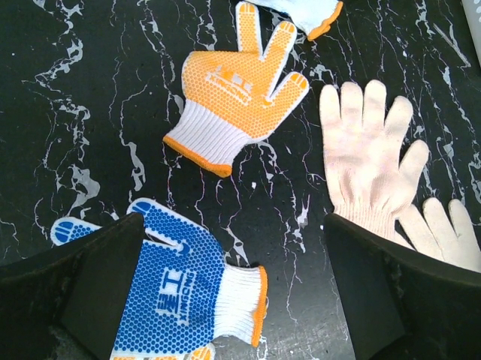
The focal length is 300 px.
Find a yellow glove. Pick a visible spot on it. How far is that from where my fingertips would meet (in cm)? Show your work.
Where the fingertips would meet: at (233, 219), depth ≈ 14.9 cm
Yellow glove: at (234, 109), depth ≈ 31.6 cm
Forward = object depth − fingertip depth = 31.6 − 14.9 = 16.7 cm
Right of the fingertips ≈ 0.1 cm
Down from the fingertips ≈ -9.8 cm
Distance = √(forward² + right² + down²) = √(16.7² + 0.1² + (-9.8)²) = 19.4 cm
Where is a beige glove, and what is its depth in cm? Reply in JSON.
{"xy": [371, 187], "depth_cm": 34.4}
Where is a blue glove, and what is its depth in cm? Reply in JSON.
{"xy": [189, 299], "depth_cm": 28.0}
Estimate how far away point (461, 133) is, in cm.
39.0
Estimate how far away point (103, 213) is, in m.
0.291
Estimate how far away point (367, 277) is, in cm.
10.1
